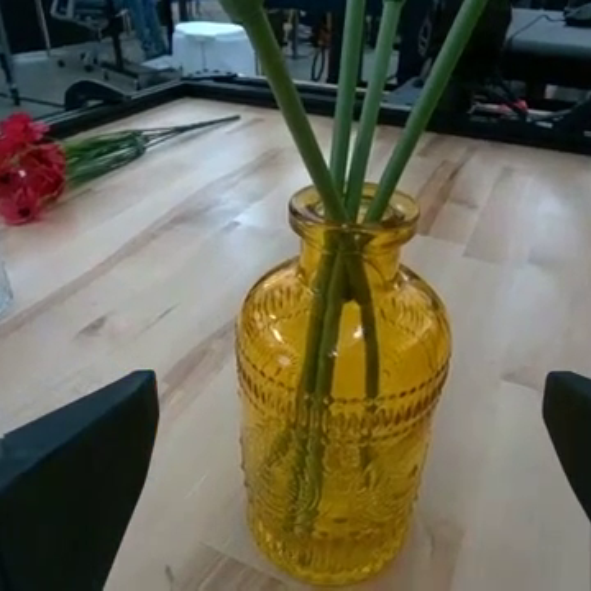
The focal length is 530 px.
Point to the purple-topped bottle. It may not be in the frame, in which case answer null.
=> null
Give a pixel on a yellow vase, and its distance along the optical axis in m. It may not be in the frame, in which case answer null.
=> [337, 394], 0.14 m
